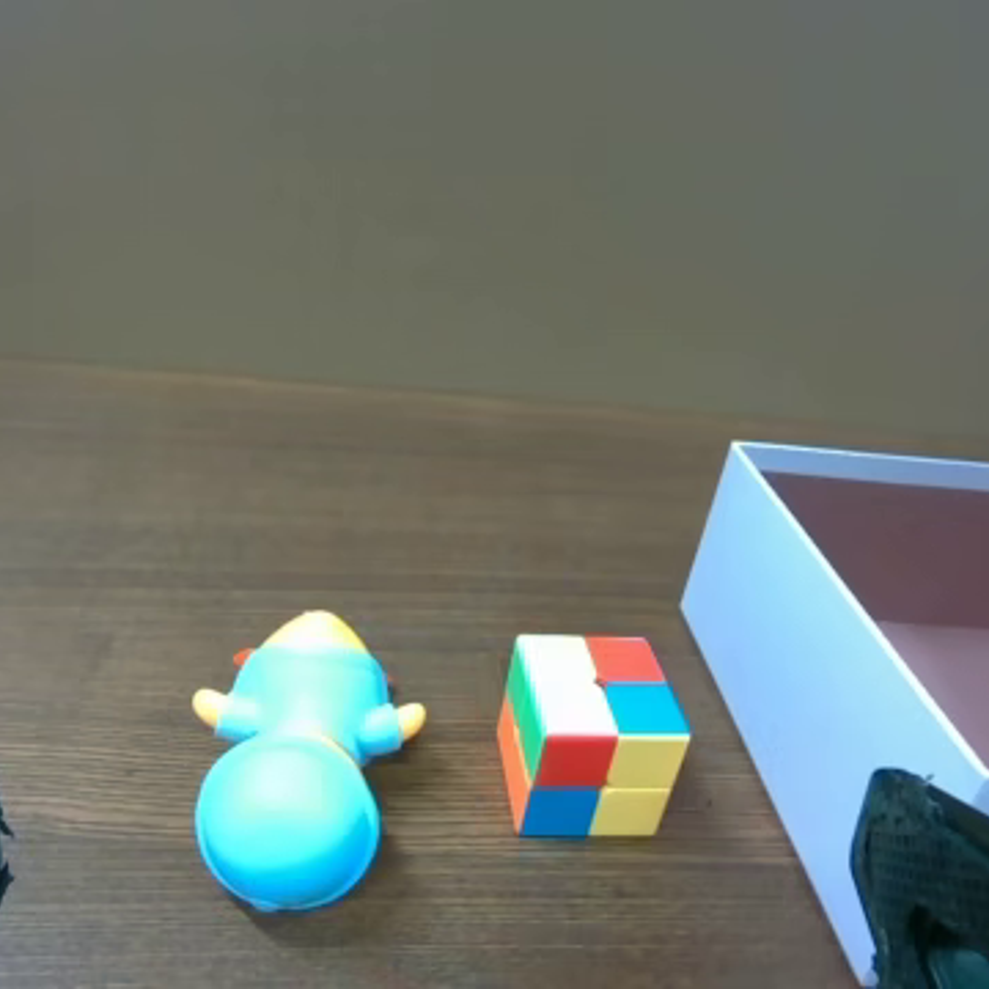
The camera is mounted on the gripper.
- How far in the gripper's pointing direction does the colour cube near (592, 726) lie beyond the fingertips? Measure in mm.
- About 150 mm along the axis.
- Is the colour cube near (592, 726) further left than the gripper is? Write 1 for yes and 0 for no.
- 0
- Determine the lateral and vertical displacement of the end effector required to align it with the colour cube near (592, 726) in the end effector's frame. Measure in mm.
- In the end effector's frame, pointing the fingers straight at the colour cube near (592, 726) calls for a shift of 50 mm right and 117 mm down.
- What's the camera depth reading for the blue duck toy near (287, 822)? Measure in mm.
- About 247 mm from the camera.
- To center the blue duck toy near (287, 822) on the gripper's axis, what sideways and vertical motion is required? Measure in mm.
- Move the gripper 40 mm left and 118 mm down.
